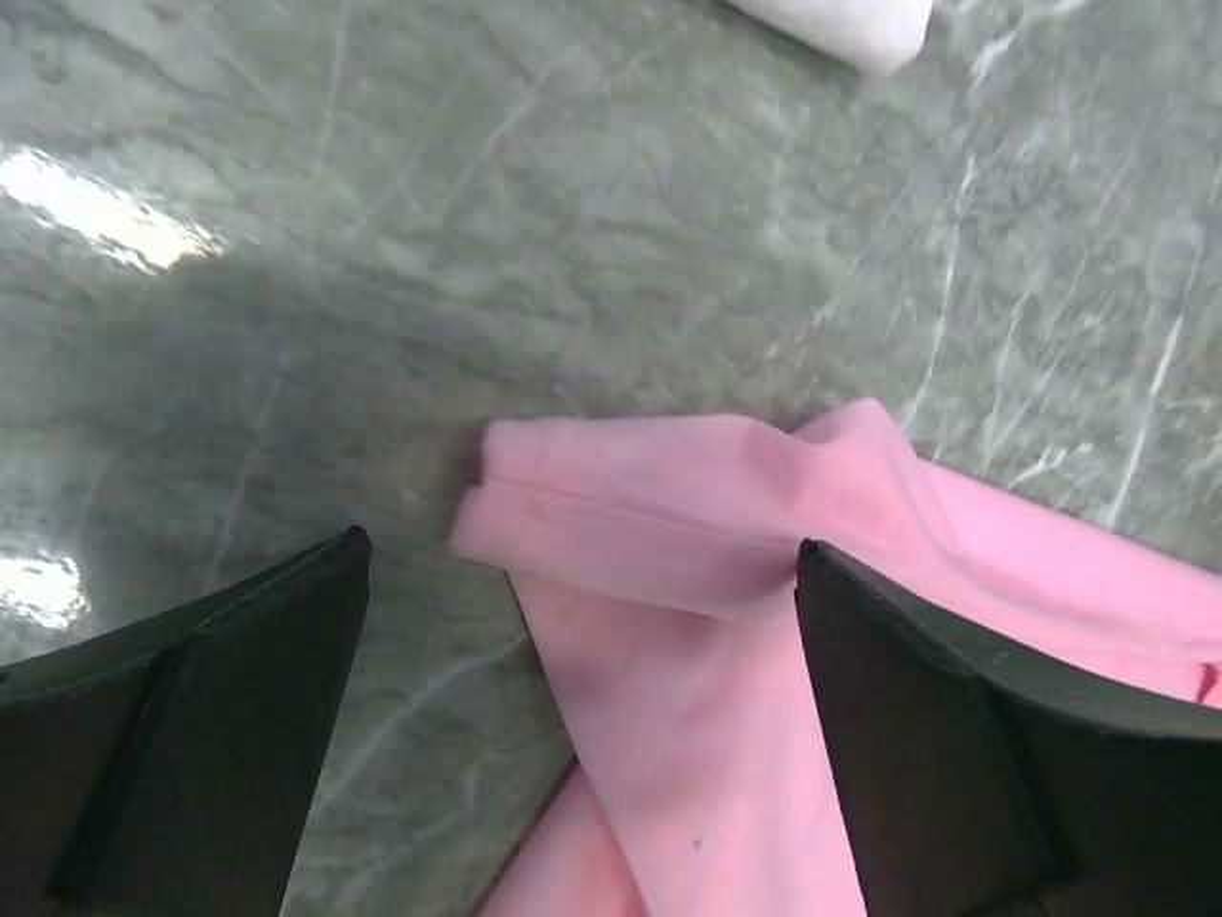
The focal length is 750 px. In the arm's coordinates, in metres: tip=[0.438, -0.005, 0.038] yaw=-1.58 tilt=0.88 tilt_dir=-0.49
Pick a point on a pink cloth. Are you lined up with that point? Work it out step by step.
Pink cloth: pixel (646, 535)
Where the gripper would land if it went straight down: (549, 537)
Gap right in the picture ≈ 0.021 m
Gap up in the picture ≈ -0.001 m
Picture right, in the arm's axes = (cos(yaw), sin(yaw)) = (cos(-1.58), sin(-1.58)) = (-0.009, -1.000)
Picture up, in the arm's axes = (-sin(yaw), cos(yaw)) = (1.000, -0.009)
Move = gap right * picture right + gap up * picture up = 0.021 * (-0.009, -1.000) + (-0.001) * (1.000, -0.009) = (-0.001, -0.021) m
New position = tip + move = (0.438, -0.005) + (-0.001, -0.021) = (0.437, -0.026) m
Distance to move = sqrt((-0.001)^2 + (-0.021)^2) = 0.021 m
Lined up (within 0.02 m)? 0.021 >= 0.02, so no
